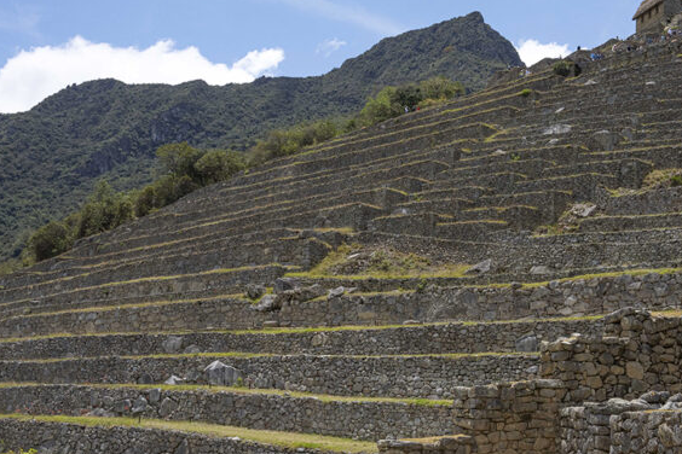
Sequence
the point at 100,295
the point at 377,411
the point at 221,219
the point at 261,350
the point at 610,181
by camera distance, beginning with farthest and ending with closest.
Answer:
the point at 221,219 → the point at 100,295 → the point at 610,181 → the point at 261,350 → the point at 377,411

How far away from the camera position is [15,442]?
72.3ft

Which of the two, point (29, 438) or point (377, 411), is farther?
point (29, 438)

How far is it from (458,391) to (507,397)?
649mm

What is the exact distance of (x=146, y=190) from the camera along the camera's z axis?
55.3 metres

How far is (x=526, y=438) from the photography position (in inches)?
361

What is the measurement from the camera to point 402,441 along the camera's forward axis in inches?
352

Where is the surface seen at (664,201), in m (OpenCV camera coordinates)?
(8.62, -0.70, 20.43)

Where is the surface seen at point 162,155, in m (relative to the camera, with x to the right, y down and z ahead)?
(-12.08, -4.93, 56.58)

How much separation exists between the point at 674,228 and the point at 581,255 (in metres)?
2.18

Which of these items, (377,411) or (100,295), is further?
(100,295)

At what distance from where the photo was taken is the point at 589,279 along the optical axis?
49.1 ft

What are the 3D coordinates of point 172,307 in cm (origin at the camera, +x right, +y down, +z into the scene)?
(-514, 248, 2537)

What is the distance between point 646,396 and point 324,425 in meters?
8.32

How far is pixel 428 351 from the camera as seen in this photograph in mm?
15718

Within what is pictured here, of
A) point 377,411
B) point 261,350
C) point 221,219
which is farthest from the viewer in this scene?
point 221,219

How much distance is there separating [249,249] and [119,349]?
550 centimetres

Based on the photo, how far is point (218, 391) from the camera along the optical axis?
1812 cm

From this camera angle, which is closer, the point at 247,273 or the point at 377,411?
the point at 377,411

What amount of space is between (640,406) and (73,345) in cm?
2248

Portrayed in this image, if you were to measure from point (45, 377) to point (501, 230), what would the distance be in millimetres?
14570

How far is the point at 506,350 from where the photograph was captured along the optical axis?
14.6 metres

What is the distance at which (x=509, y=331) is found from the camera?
1476 centimetres
